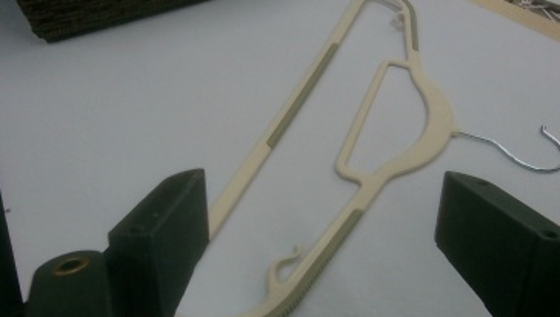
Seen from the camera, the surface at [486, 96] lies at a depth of 11 in.
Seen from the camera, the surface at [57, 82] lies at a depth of 12 in.
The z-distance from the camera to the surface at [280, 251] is 8 in.
